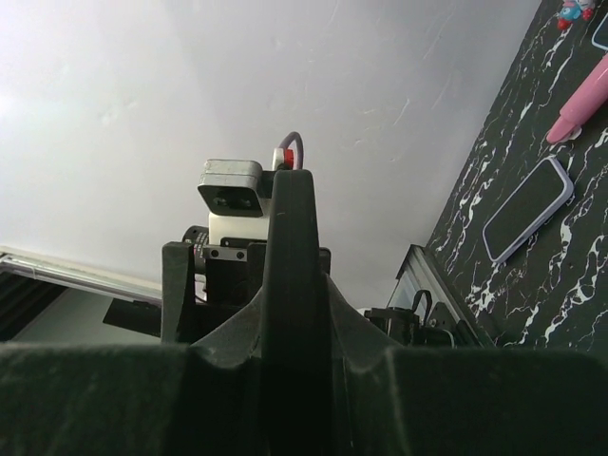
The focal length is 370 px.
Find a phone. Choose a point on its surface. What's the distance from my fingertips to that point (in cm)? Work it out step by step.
Where the fingertips would meet: pixel (300, 281), depth ≈ 14.9 cm
Phone: pixel (547, 187), depth ≈ 47.0 cm
Ahead = object depth − fingertip depth = 47.0 − 14.9 = 32.1 cm
Right of the fingertips ≈ 31.1 cm
Down from the fingertips ≈ -7.6 cm
Total distance = √(ahead² + right² + down²) = √(32.1² + 31.1² + (-7.6)²) = 45.3 cm
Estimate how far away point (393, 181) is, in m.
0.796
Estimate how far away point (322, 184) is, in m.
0.803
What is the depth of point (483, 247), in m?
0.593
